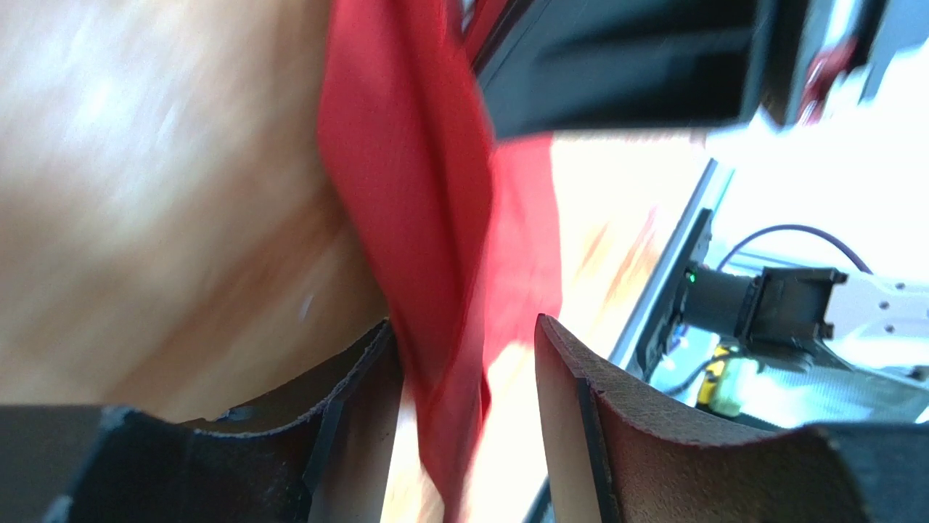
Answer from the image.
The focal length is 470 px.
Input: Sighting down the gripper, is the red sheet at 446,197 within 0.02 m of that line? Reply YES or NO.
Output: NO
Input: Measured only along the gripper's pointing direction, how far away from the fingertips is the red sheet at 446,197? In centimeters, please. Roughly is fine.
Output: 1 cm
